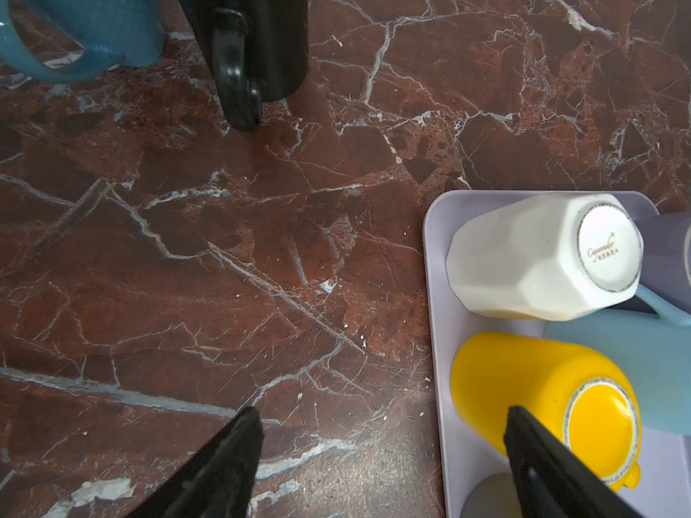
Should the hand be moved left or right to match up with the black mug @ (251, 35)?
left
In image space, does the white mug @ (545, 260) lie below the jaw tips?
no
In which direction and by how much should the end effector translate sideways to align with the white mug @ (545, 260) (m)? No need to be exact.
right 0.09 m
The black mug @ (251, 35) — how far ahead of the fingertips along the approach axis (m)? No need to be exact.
0.15 m
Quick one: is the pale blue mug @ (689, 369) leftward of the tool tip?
no
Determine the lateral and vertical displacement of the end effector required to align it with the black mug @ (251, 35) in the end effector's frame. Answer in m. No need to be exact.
left 0.08 m, then up 0.12 m
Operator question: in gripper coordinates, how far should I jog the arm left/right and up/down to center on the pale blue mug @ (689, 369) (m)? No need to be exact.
right 0.19 m, then down 0.05 m
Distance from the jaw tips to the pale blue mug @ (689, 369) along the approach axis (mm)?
65 mm
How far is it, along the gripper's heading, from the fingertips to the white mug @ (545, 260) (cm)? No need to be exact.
8 cm
